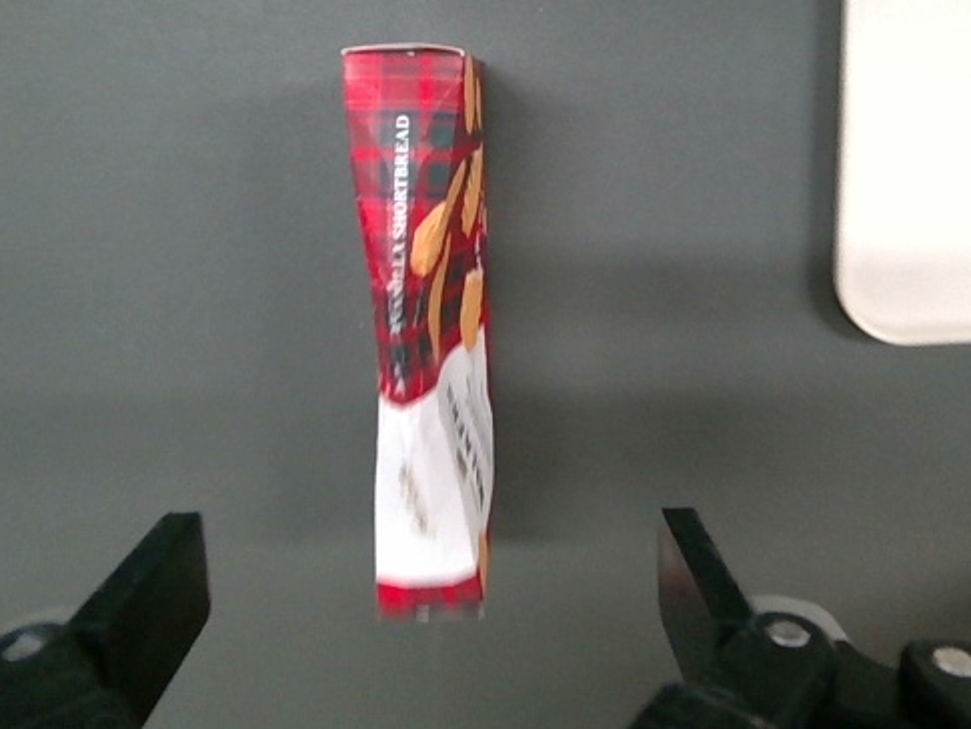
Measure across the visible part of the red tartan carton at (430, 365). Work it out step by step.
Real size ≈ 20.2 cm
Edges: (409, 45), (446, 608)
Apparent size = sqrt((446 - 409)^2 + (608 - 45)^2) = 564 px
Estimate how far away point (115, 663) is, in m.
0.113
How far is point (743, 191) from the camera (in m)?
0.359
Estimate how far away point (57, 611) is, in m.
0.402
